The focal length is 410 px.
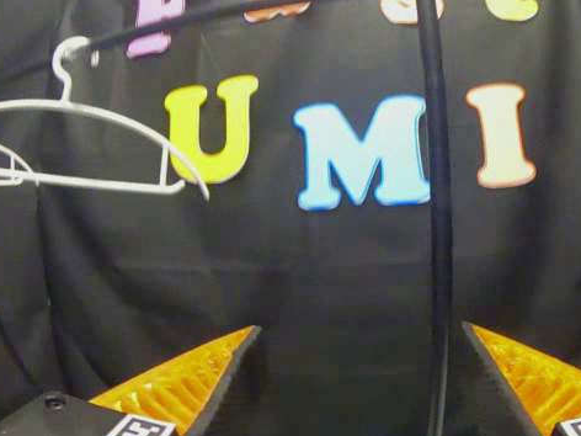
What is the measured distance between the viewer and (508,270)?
34.48 inches

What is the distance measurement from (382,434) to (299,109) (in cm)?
106.5

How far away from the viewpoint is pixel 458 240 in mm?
888

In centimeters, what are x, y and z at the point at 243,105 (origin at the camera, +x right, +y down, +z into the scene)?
(-12.8, -32.0, 96.4)

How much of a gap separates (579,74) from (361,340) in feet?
3.156

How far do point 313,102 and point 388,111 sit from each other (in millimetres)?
187

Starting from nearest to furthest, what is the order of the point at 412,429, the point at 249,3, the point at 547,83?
the point at 249,3 → the point at 547,83 → the point at 412,429

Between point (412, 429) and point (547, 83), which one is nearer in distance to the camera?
point (547, 83)

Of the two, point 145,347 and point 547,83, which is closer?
point 547,83

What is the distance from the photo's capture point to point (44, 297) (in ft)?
3.617

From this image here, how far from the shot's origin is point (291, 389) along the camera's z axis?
3.342 ft

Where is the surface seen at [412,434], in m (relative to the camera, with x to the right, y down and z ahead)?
(0.318, 0.747, 0.971)

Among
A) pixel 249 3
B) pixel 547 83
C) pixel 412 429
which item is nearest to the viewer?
pixel 249 3

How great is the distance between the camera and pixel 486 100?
832 millimetres

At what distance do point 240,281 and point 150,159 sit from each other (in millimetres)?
443

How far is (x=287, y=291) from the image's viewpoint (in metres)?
0.986

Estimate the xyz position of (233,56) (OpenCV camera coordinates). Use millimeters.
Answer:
(-168, -479, 965)

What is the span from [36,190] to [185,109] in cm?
63.9

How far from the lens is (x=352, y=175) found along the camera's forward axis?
92.2cm

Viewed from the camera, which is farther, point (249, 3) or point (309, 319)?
point (309, 319)

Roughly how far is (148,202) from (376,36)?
787mm

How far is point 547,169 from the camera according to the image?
2.677 feet

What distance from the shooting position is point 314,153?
937 millimetres
